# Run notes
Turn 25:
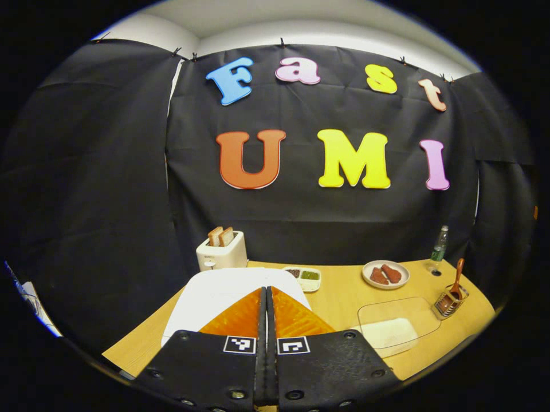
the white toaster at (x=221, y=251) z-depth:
52.3 cm.
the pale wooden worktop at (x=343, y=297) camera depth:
47.7 cm.
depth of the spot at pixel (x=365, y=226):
77.1 cm.
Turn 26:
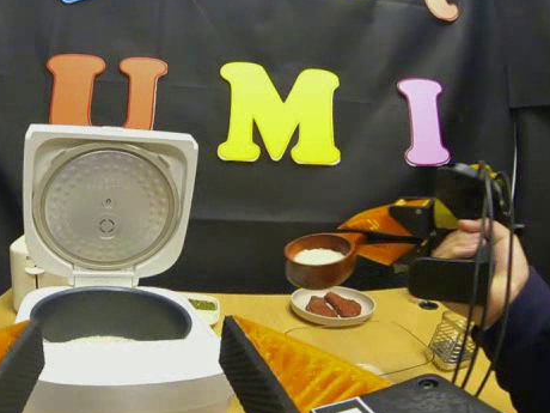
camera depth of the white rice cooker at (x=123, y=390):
24.8 cm.
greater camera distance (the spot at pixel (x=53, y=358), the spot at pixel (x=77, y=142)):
The spot at pixel (x=77, y=142).
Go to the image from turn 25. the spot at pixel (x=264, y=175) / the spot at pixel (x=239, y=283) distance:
55.8 cm.
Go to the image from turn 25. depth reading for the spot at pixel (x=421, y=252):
74.8 cm.
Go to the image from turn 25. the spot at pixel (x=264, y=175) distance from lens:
79.3 cm.
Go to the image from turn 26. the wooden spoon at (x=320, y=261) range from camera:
42.8 cm.
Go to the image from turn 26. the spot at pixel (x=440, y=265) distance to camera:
24.8 cm.
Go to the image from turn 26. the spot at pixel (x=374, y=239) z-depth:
40.6 cm.
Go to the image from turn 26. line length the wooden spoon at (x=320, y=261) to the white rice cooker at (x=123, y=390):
25.6 cm.
